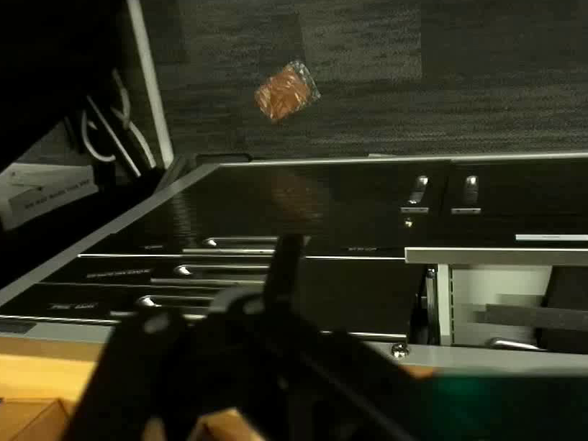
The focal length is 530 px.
How far is the spot at pixel x=293, y=132 from me, looking through this camera? No need to be exact.
=> Approximately 1.51 m.
Can the camera see the cabinet fronts right now?
=> Yes.
